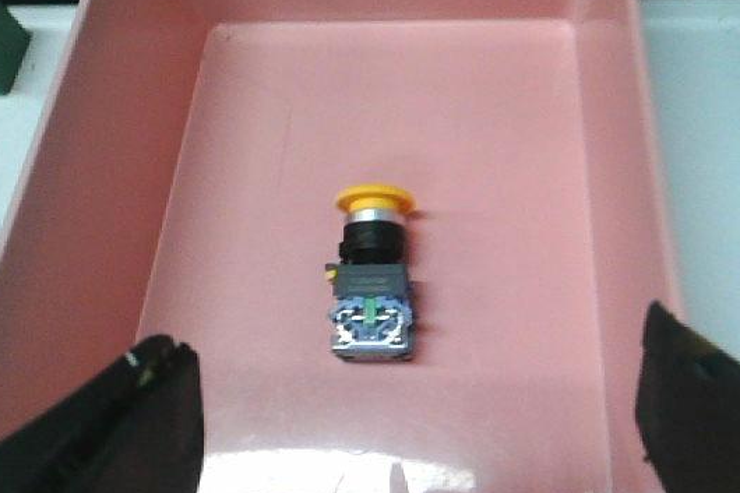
Distance from the fingertips to the pink plastic bin seen at column 295, row 39: 12.5 inches.
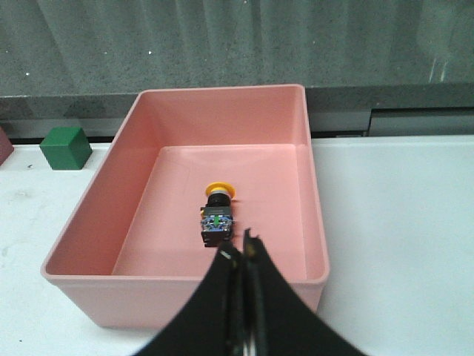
Distance from the fingertips to the pink plastic bin seen at column 129, row 257: 13.8 inches.
